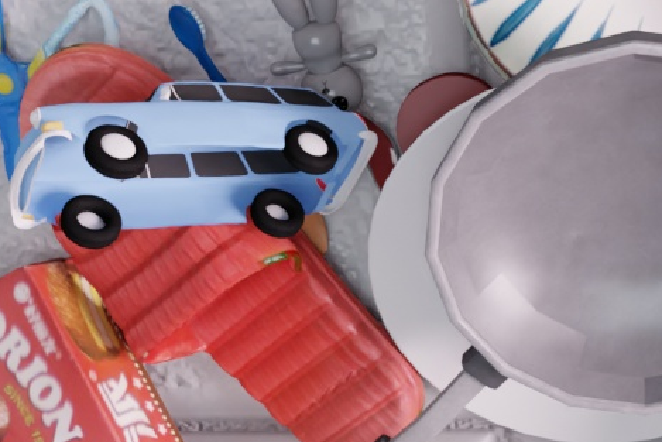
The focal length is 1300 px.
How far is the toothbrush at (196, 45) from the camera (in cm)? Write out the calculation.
Opposite edges: (174, 5), (326, 252)
Physical size parallel to the image plane: about 13.7 cm
Size in the image = sqrt((326 - 174)^2 + (252 - 5)^2) = 290 px
Distance from the camera = focal length * physical size / size in the image = 1300 * 13.7 / 290 = 61.4 cm
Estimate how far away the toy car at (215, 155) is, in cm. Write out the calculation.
Opposite edges: (11, 173), (371, 150)
Physical size parallel to the image plane: about 15.1 cm
Size in the image = sqrt((371 - 11)^2 + (173 - 150)^2) = 361 px
Distance from the camera = focal length * physical size / size in the image = 1300 * 15.1 / 361 = 54.4 cm
